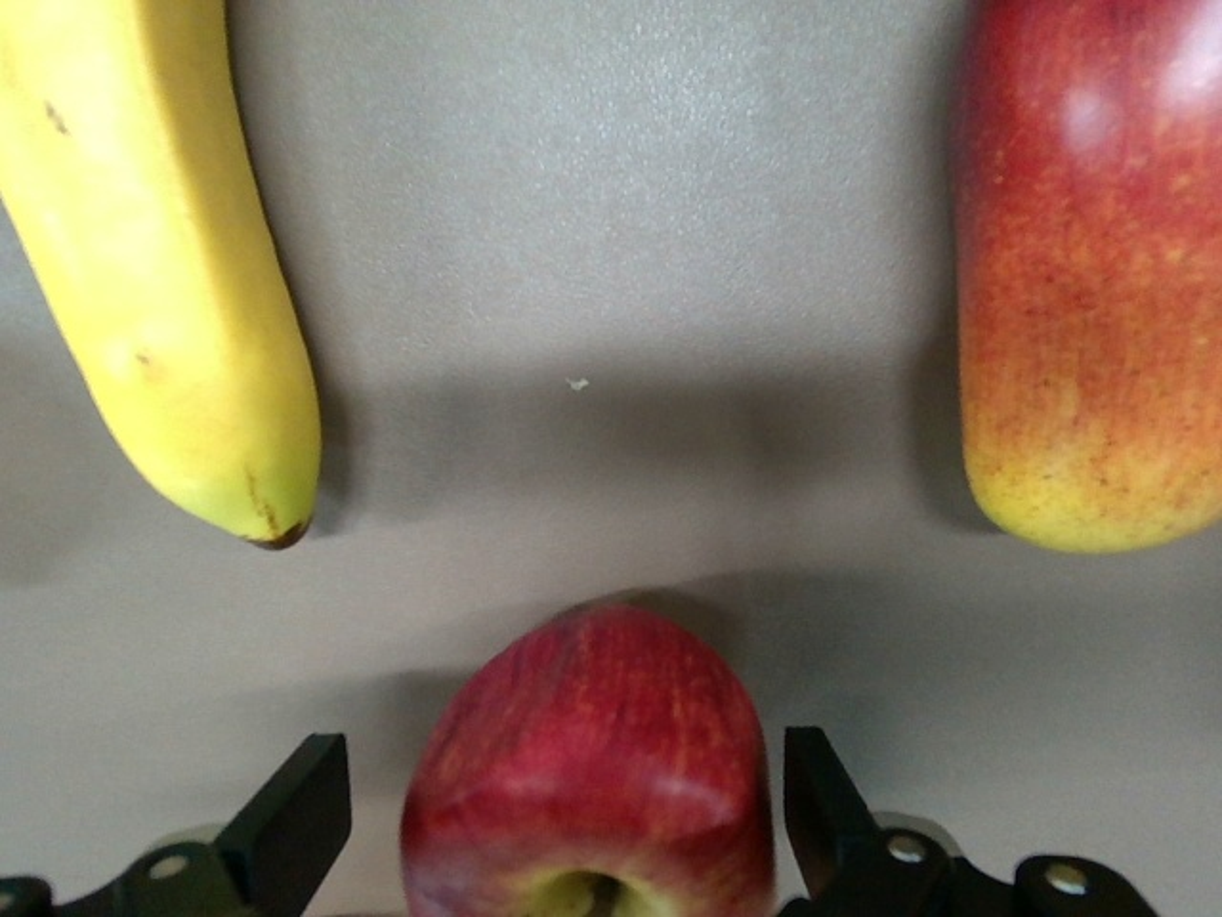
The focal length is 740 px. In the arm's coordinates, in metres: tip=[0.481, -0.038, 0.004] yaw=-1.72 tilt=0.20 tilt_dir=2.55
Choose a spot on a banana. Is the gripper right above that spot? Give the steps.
Banana: at (128, 191)
Spot straight below the gripper: (578, 714)
Gap right in the image ≈ -0.066 m
Gap up in the image ≈ 0.115 m
Image right, in the arm's axes = (cos(yaw), sin(yaw)) = (cos(-1.72), sin(-1.72)) = (-0.149, -0.989)
Image up, in the arm's axes = (-sin(yaw), cos(yaw)) = (0.989, -0.149)
Move = gap right · image right + gap up · image up = -0.066 · (-0.149, -0.989) + 0.115 · (0.989, -0.149) = (0.124, 0.048) m
Target = tip + move = (0.481, -0.038) + (0.124, 0.048) = (0.605, 0.010) m
Distance to move = √(0.124² + 0.048²) = 0.133 m
Lined up (within 0.02 m)? 0.133 ≥ 0.02, so no
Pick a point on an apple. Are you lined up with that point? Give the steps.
Apple: at (592, 774)
Spot straight below the gripper: (578, 714)
Gap right in the image ≈ 0.011 m
Gap up in the image ≈ 0.027 m (as if seen from straight overhead; perspective puts the point's pixel below the landing spot)
Image right, in the arm's axes = (cos(yaw), sin(yaw)) = (cos(-1.72), sin(-1.72)) = (-0.149, -0.989)
Image up, in the arm's axes = (-sin(yaw), cos(yaw)) = (0.989, -0.149)
Move = gap right · image right + gap up · image up = 0.011 · (-0.149, -0.989) + 0.027 · (0.989, -0.149) = (0.025, -0.015) m
Target = tip + move = (0.481, -0.038) + (0.025, -0.015) = (0.506, -0.053) m
Distance to move = √(0.025² + (-0.015)²) = 0.029 m
Lined up (within 0.02 m)? 0.029 ≥ 0.02, so no
